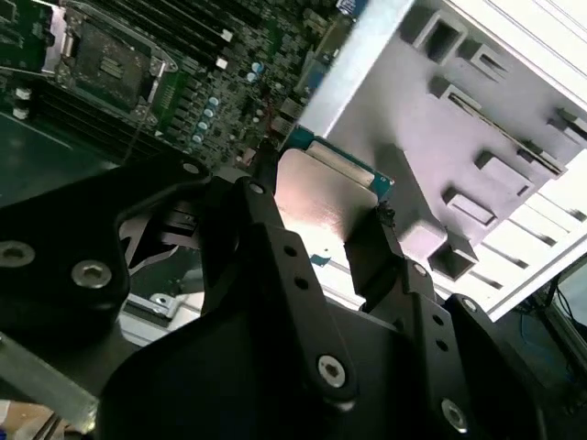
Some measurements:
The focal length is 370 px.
spatial distance the cpu seen at <326, 196> to the point at <221, 344> ... 9 cm.
spatial distance the point at <528, 202> to the point at <495, 269> ... 10 cm.
spatial distance the point at <361, 259> to the point at <576, 212> ... 38 cm.
spatial distance the point at <461, 98> to the point at <392, 250> ... 24 cm.
viewer distance to the cpu seen at <326, 196> ... 14 cm.
the point at <576, 212> camera distance ... 39 cm.
